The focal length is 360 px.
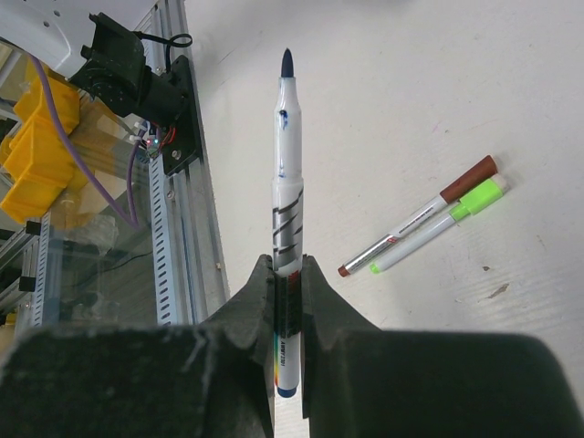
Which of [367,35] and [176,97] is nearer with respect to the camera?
[367,35]

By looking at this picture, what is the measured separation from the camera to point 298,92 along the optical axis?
384 mm

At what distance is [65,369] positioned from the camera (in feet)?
0.106

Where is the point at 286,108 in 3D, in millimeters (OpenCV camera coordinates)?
(-2, -31, 97)

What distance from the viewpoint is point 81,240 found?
0.626m

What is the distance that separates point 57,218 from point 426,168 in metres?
0.717

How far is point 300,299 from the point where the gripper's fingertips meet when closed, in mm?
32

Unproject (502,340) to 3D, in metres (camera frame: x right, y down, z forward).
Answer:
(0.020, 0.012, 0.034)

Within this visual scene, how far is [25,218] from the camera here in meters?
0.729

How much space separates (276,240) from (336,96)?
0.275 m

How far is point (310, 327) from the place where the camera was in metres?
0.079

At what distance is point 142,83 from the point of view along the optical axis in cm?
44.6

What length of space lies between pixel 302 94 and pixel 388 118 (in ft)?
0.363

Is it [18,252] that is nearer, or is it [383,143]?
[383,143]

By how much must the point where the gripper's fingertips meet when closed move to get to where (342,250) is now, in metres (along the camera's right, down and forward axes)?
(0.044, 0.007, 0.156)

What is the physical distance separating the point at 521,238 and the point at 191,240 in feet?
1.120

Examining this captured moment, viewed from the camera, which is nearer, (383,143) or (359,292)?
(359,292)

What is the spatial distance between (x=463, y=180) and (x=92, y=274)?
1.853ft

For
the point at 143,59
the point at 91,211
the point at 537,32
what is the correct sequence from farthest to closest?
the point at 91,211 → the point at 143,59 → the point at 537,32

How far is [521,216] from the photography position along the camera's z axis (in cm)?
23.3

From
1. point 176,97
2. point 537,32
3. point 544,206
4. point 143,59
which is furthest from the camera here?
point 176,97

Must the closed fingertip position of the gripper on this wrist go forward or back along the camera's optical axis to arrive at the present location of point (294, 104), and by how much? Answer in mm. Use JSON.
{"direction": "back", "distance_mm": 52}

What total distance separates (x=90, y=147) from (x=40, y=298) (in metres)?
0.302

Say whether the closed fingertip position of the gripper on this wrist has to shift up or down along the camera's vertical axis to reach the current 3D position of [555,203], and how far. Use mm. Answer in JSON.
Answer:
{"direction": "up", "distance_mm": 29}

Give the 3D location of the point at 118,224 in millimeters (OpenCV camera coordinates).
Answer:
(-279, 4, 562)

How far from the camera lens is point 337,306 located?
9.2 cm

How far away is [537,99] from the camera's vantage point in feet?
0.803
